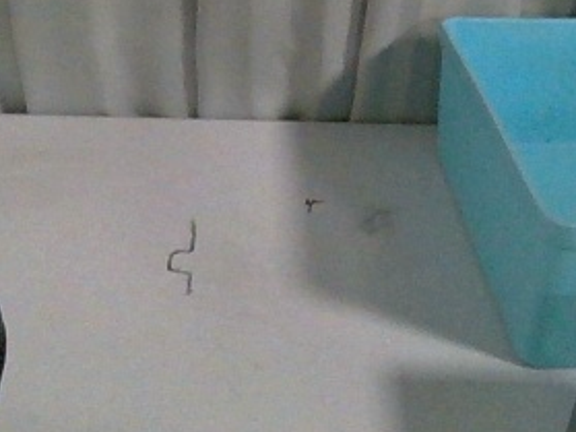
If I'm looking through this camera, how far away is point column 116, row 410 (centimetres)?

Maybe 42.1 centimetres.

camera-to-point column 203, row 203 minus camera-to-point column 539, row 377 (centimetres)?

Roughly 11.0 centimetres farther from the camera.

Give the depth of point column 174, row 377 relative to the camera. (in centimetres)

It's about 44.0 centimetres away.

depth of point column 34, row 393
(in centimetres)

42.6 centimetres.

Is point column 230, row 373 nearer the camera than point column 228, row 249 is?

yes

